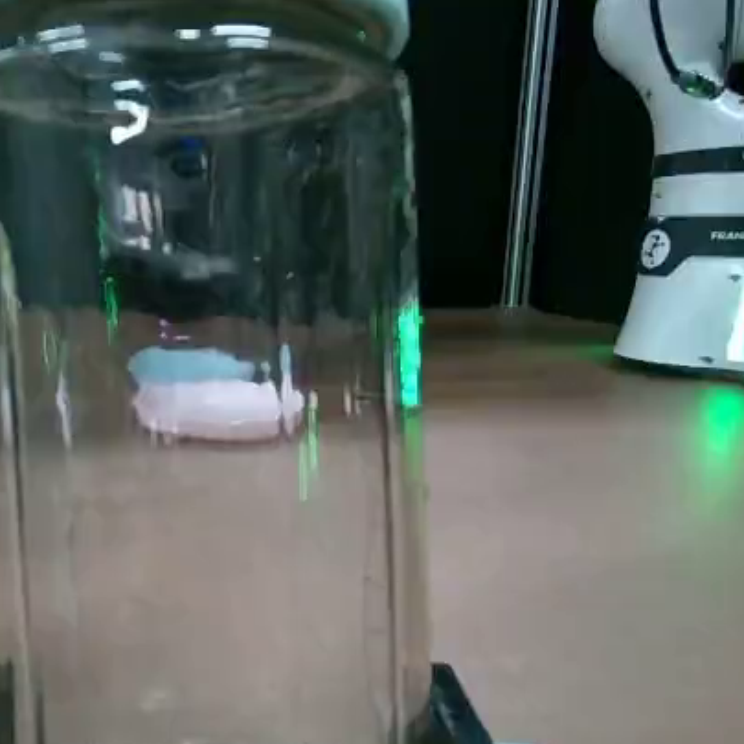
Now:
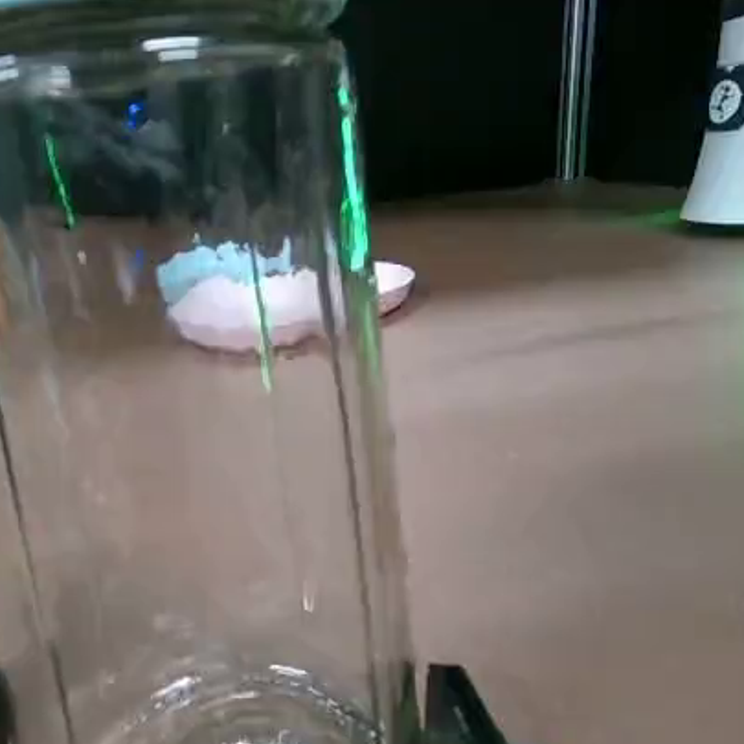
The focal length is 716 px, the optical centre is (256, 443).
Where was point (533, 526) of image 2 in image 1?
hidden
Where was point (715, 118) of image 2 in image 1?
[647, 263]
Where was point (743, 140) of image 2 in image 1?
[671, 286]
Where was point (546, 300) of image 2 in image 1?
[481, 418]
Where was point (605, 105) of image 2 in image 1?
[548, 242]
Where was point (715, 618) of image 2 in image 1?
out of view
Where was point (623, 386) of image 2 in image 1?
[552, 516]
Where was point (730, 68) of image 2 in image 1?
[660, 219]
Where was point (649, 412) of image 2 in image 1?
[577, 546]
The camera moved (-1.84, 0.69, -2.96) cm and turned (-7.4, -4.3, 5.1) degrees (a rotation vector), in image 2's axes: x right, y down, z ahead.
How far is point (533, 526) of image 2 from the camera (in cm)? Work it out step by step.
Same point in image 1: hidden, so can't triangulate
Estimated depth ~ 25.8 cm
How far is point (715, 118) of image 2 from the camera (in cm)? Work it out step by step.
Same point in image 1: (647, 263)
Lens distortion: small
Corrected for the turn = (647, 263) rotated by (7.4, 4.3, -5.1) degrees = (717, 109)
Disparity in y = 109 - 118 = -9 px, too small to triangulate
Estimated depth ~ 66.6 cm
